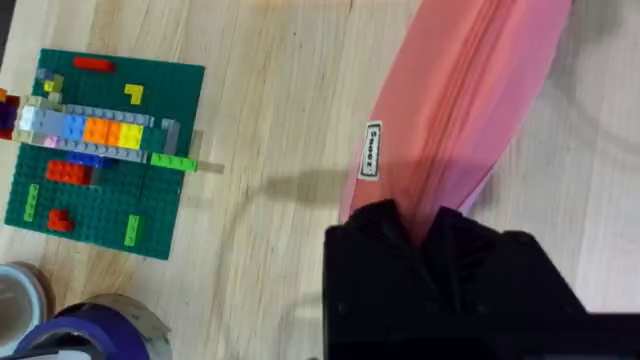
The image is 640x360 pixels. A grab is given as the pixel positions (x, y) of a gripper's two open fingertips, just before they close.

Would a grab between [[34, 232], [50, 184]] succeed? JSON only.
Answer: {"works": false, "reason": "misses"}

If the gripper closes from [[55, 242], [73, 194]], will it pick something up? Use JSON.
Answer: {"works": true}

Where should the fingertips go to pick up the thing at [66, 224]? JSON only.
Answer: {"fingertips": [[68, 243], [69, 196]]}

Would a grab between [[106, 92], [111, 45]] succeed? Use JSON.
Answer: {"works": true}

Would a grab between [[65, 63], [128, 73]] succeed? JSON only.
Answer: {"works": false, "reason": "blocked"}

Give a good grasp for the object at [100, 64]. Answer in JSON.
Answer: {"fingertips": [[96, 85], [102, 50]]}

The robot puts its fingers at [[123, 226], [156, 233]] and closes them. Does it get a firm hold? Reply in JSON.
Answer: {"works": true}

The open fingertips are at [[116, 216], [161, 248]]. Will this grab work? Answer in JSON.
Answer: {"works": true}

